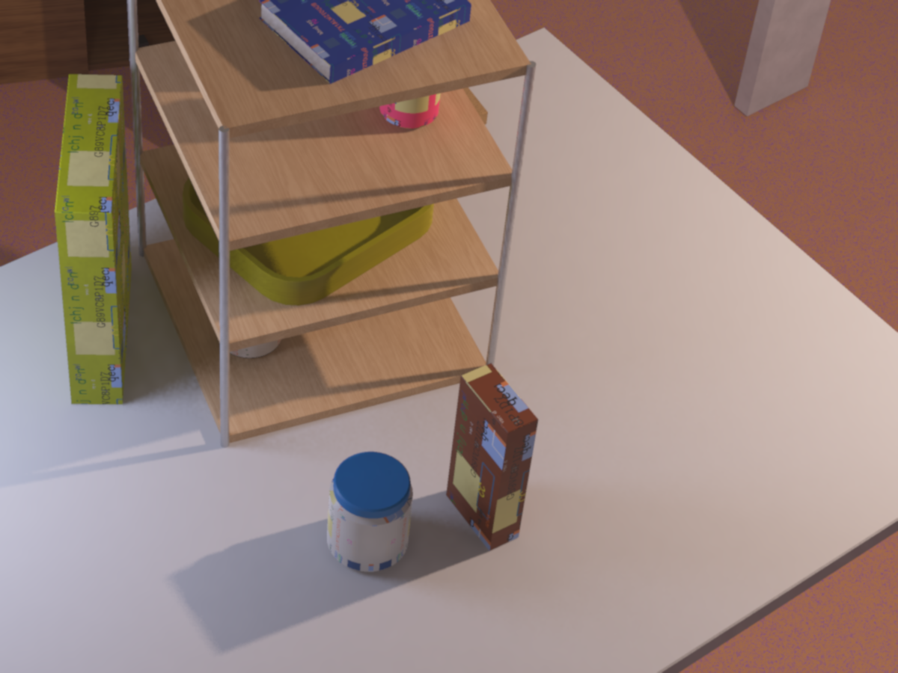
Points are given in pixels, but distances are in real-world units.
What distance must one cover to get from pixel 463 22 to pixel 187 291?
1.767ft

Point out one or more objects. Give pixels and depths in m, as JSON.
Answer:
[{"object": "book", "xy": [358, 29], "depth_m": 2.037}]

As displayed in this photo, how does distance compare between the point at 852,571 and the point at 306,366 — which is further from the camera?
the point at 852,571

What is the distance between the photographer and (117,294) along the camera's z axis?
2.222m

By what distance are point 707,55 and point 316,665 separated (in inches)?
94.14

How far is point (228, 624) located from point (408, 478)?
0.237m

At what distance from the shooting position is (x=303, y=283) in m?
2.203

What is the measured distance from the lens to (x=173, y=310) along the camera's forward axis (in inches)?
94.99

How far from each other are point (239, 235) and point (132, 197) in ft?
5.891

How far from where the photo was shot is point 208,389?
7.666ft

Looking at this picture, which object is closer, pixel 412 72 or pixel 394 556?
pixel 412 72

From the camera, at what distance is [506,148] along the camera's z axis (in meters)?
2.665

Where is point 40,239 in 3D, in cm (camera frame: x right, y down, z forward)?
(-73.1, -17.3, 373.7)

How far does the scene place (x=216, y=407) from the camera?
2.320 meters

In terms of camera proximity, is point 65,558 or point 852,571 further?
point 852,571

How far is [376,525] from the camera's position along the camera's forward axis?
7.005 feet

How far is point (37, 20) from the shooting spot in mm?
3915

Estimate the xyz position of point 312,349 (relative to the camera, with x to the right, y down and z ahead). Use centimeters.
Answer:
(-15.6, 1.5, 238.9)
